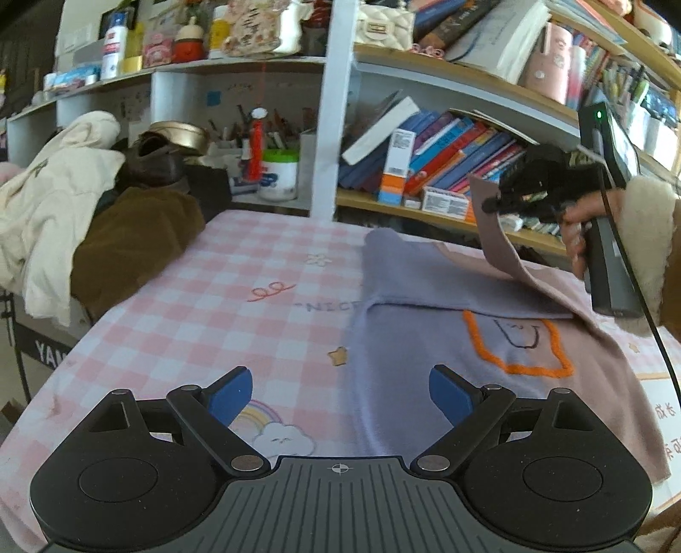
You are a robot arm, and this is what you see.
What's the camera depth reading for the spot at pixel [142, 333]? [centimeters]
27.3 cm

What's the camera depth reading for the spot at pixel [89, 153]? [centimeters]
37.1 cm

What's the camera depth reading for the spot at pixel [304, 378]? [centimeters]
26.4 cm

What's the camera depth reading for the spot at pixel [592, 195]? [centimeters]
19.0 cm

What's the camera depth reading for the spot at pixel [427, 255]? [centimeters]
47.3 cm

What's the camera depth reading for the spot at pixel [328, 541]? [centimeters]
4.0 cm

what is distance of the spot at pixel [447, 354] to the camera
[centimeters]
29.6 cm

